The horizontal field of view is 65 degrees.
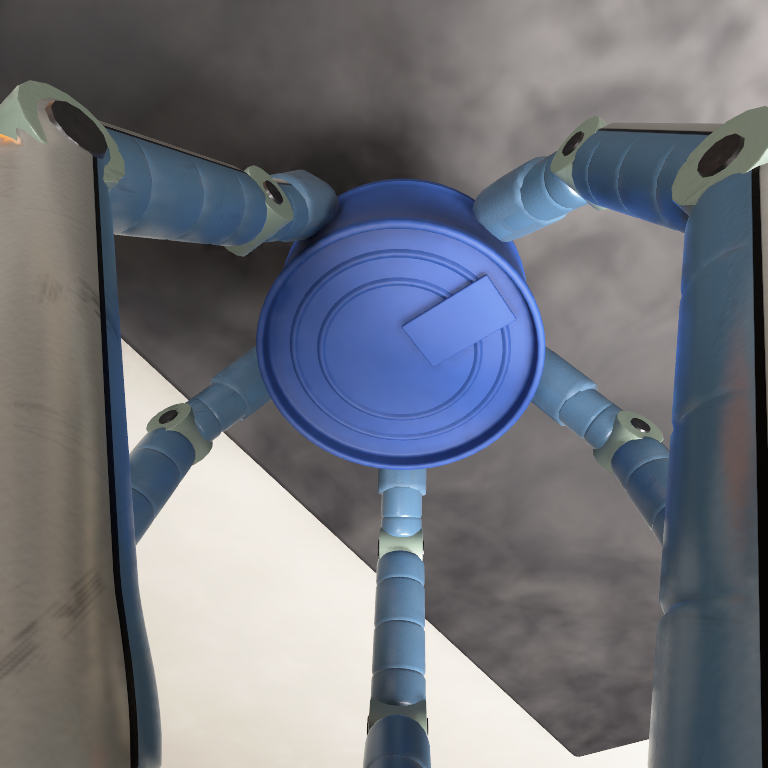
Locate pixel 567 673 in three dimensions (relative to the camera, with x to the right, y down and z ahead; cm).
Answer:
(11.1, 17.6, 36.4)

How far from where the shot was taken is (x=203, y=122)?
19.6 cm

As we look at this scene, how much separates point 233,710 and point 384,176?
405 millimetres

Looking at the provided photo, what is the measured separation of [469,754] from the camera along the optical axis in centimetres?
45.8

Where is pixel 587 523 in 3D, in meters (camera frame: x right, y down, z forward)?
(0.099, 0.068, 0.291)

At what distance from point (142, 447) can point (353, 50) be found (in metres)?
0.132

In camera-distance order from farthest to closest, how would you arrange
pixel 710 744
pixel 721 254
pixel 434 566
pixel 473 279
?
1. pixel 434 566
2. pixel 473 279
3. pixel 721 254
4. pixel 710 744

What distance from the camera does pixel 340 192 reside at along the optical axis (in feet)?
0.678

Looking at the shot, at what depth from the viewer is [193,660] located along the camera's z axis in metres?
0.405

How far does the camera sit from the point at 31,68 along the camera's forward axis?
0.190m

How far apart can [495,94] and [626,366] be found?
0.383 ft

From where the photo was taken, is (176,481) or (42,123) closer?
(42,123)

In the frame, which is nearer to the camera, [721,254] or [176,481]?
[721,254]

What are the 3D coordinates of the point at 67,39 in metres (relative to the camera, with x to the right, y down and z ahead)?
(-0.098, -0.106, 0.185)

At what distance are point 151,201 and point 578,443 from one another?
22.1cm

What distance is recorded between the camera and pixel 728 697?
0.126ft

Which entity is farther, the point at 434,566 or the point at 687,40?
the point at 434,566

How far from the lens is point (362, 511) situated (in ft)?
0.965

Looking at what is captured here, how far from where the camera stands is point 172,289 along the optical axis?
231mm

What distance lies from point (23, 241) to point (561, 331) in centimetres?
20.4

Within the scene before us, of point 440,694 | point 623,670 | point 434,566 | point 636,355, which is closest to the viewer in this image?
point 636,355

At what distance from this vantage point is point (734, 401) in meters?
0.050

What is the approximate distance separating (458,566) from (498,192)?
225mm
